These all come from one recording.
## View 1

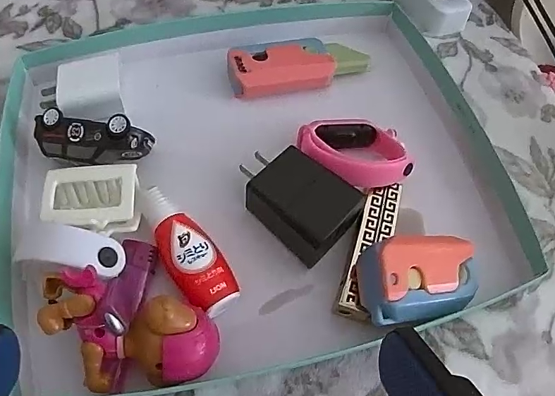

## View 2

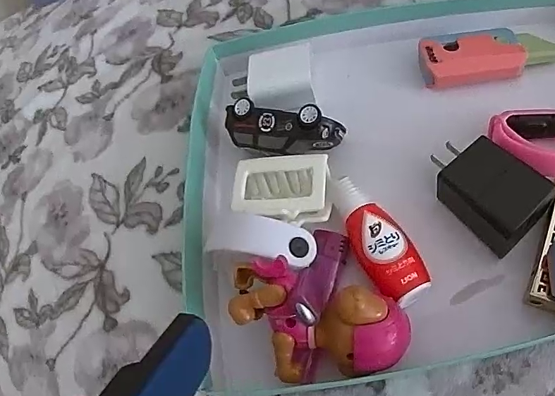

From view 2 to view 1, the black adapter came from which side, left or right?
Right
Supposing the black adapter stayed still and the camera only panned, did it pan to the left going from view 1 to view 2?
Yes
